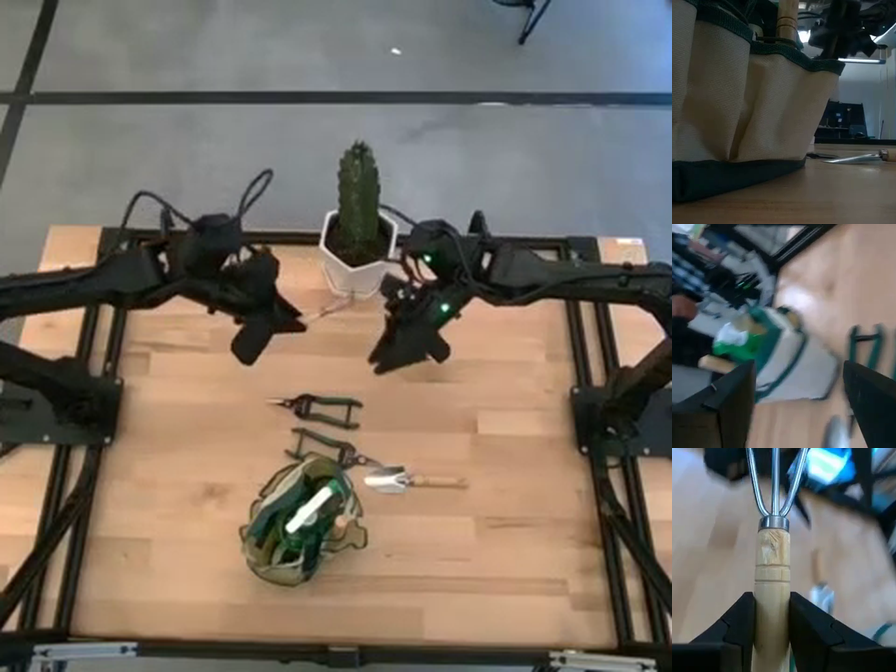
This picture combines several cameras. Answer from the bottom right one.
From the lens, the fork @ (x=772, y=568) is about 0.097 m away.
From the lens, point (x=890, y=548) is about 0.662 m away.
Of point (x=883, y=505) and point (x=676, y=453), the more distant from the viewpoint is point (x=883, y=505).
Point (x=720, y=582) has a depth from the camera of 0.326 m.
